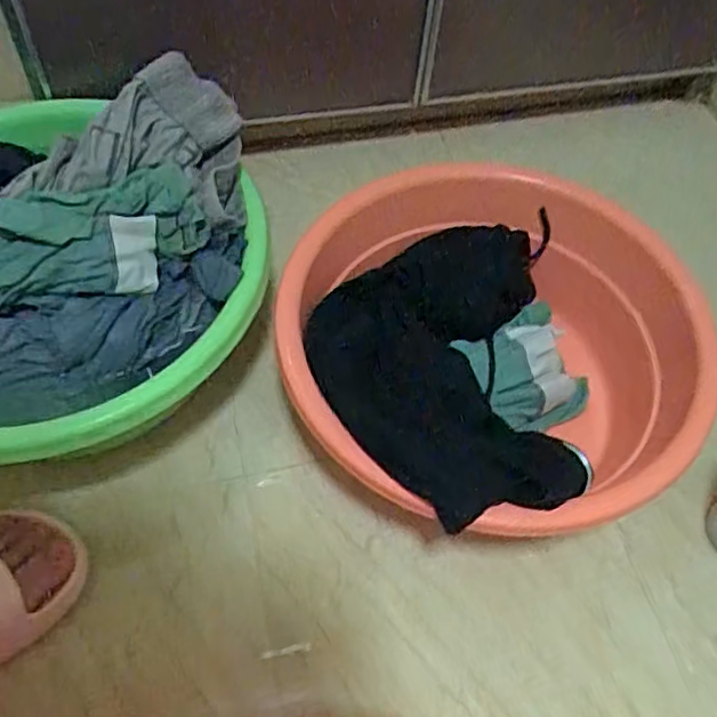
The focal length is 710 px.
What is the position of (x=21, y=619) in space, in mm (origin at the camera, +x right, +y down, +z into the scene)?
(-239, 184, 512)

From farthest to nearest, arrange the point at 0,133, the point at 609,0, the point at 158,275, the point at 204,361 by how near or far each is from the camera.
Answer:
the point at 609,0 → the point at 0,133 → the point at 158,275 → the point at 204,361

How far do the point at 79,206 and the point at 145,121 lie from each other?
0.088 meters

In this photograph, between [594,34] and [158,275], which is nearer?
[158,275]

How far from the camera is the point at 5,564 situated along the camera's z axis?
0.521m

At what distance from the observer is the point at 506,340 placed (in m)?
0.609

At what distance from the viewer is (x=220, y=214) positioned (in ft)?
1.909

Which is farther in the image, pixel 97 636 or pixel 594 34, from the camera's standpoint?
pixel 594 34

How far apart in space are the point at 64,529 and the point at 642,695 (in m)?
0.450

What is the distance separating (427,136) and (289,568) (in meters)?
0.527

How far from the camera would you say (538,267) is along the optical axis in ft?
2.224

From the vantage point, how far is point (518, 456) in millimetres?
592

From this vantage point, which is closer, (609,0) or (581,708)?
(581,708)

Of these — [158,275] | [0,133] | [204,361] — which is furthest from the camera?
[0,133]

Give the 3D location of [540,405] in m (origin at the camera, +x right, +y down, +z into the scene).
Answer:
(0.154, 0.040, 0.610)

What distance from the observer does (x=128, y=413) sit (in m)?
0.500

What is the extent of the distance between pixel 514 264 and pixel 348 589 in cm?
32.8

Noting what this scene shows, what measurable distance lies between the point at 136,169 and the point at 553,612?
478 millimetres

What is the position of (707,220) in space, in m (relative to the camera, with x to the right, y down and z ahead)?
(0.431, -0.170, 0.881)

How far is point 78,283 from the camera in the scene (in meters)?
0.550

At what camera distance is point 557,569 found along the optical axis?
1.886ft

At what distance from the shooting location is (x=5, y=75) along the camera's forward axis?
2.682 ft

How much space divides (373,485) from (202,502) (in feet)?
0.571
